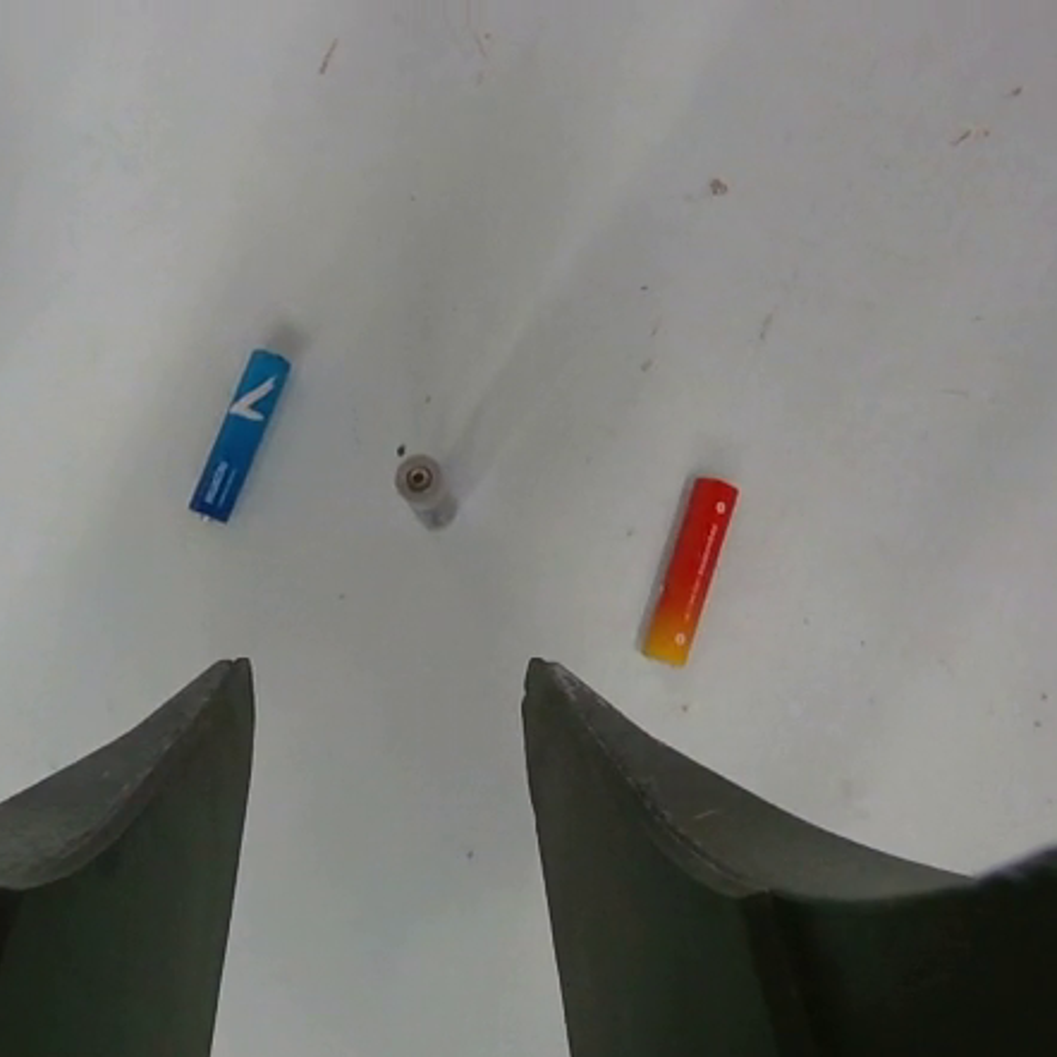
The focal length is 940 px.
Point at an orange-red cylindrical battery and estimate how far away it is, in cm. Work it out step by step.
Position in the image: (709, 508)
Opposite edges: (662, 661), (718, 478)
Size in pixels = sqrt((718 - 662)^2 + (661 - 478)^2) = 191 px
Real size ≈ 4.3 cm
Depth = focal length * real size / size in pixels = 940 * 4.3 / 191 = 21.2 cm
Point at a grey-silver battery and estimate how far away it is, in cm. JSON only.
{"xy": [422, 489], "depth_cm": 19.6}
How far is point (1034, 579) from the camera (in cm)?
20.9
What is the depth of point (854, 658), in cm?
21.3
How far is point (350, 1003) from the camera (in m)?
0.22
